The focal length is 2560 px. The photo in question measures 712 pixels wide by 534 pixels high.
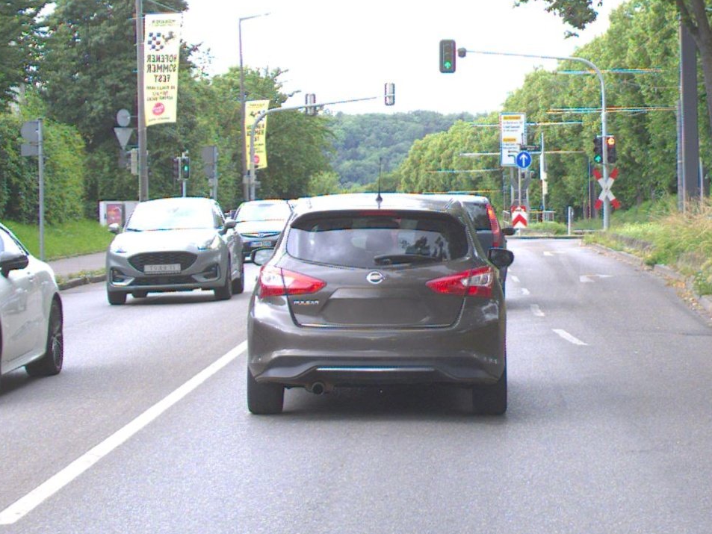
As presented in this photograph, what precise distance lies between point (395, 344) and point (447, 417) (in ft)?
4.74

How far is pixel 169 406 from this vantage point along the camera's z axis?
1850 centimetres

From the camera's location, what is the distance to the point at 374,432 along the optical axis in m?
16.4

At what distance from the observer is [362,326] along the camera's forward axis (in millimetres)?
16523

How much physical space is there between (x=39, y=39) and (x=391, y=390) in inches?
2349

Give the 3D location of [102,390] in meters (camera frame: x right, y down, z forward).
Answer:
(-1.98, 0.97, 20.20)

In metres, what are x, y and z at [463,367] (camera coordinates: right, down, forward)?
(0.69, 0.64, 16.48)

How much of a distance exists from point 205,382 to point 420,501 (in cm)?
820

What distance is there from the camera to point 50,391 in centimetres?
2049

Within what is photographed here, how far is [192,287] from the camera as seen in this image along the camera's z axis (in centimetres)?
3795

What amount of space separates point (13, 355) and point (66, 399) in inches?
20.6

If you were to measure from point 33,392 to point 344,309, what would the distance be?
4.25 meters

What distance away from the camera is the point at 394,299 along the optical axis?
16.5 metres

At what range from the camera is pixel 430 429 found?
16534 millimetres

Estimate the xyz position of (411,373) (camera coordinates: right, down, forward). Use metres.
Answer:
(0.36, 0.68, 16.50)

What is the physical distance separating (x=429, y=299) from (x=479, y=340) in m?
0.42

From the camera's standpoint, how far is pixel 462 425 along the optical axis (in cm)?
1706

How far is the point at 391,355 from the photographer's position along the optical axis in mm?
16455
